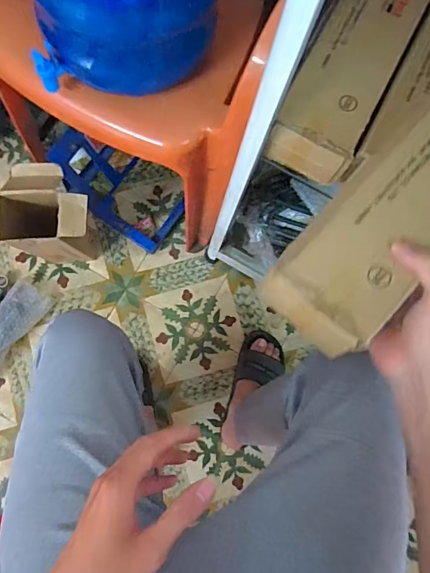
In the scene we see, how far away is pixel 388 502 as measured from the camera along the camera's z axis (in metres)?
0.45

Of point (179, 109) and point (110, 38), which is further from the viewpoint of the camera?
point (179, 109)

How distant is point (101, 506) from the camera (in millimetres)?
309

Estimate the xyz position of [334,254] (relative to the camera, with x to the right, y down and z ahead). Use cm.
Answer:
(10.9, -2.9, 41.1)

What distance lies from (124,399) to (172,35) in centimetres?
47.8

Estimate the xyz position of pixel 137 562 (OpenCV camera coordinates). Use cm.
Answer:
(-5.5, 19.6, 29.1)

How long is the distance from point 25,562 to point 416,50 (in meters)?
0.74

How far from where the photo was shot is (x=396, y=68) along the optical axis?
55.9cm

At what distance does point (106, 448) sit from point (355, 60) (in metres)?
0.55

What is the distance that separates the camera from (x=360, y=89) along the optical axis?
0.54m

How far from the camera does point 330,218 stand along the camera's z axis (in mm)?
425

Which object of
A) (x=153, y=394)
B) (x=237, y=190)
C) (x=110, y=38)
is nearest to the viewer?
(x=110, y=38)

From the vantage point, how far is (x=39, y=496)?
0.43 m

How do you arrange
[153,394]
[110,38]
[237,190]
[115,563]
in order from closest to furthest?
1. [115,563]
2. [110,38]
3. [237,190]
4. [153,394]

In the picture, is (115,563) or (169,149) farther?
(169,149)

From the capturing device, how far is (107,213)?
3.375 ft

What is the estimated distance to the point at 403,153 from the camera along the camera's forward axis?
1.465 ft

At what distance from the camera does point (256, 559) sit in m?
0.42

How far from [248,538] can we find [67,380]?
0.26 meters

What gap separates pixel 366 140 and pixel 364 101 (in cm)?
4.7

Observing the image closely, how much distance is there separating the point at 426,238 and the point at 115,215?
0.77 m

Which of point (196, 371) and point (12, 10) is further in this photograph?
point (196, 371)

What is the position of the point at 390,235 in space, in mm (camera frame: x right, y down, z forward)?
(164, -47, 422)
